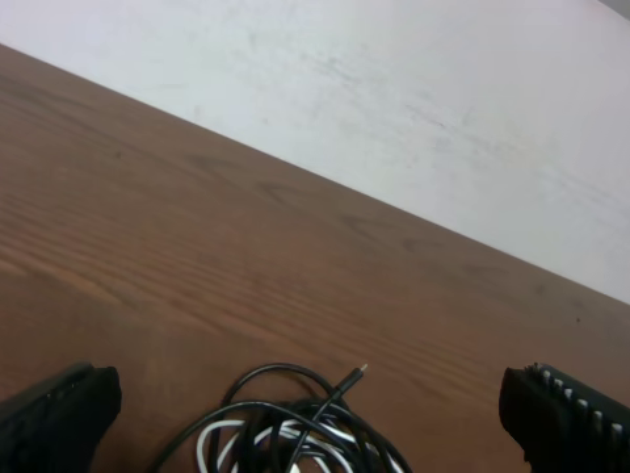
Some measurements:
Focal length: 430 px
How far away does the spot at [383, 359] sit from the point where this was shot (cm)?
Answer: Approx. 36.8 cm
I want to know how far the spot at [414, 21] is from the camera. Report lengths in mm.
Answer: Approx. 523 mm
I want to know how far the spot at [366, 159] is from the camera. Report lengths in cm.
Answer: Approx. 61.1 cm
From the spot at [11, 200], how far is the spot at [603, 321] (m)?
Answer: Approx. 0.780 m
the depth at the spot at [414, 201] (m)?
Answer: Approx. 0.649 m
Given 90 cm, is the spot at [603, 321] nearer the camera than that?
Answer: Yes
